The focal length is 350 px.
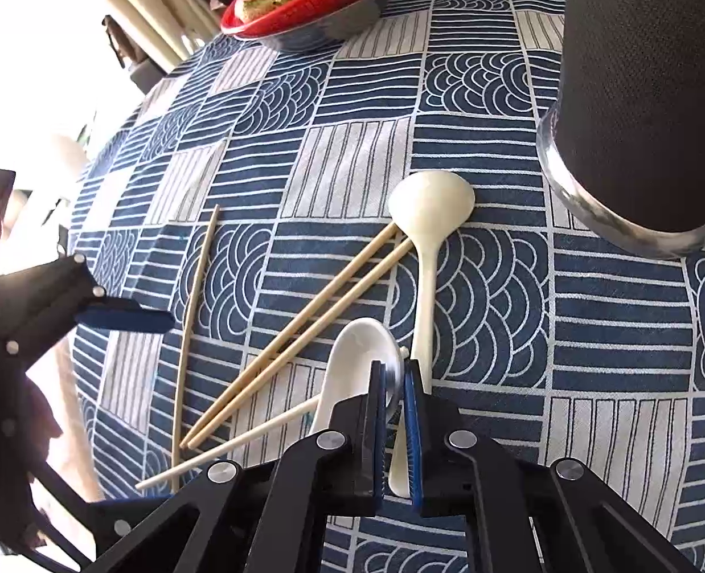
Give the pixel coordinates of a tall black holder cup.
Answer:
(673, 60)

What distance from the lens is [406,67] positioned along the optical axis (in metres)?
0.21

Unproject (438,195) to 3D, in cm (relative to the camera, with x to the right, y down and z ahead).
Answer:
(3.9, -4.2, 15.4)

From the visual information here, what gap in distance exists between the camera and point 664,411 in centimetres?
9.7

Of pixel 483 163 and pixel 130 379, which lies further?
pixel 130 379

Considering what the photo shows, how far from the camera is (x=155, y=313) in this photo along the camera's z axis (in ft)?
0.57

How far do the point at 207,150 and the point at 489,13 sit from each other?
0.27 metres

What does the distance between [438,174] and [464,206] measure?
0.075 ft

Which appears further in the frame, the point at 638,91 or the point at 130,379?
the point at 130,379

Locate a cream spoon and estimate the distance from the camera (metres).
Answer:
[428, 225], 0.151 metres

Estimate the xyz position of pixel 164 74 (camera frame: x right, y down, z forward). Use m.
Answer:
(-0.619, -0.665, 0.853)

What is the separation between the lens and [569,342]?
0.12 metres

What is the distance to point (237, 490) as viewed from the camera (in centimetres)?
6.5

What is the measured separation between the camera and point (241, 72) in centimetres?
29.2

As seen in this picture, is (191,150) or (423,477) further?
(191,150)

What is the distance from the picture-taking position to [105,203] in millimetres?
305

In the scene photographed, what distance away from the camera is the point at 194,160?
0.26 meters

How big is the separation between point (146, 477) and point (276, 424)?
0.12m

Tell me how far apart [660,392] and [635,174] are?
93 millimetres
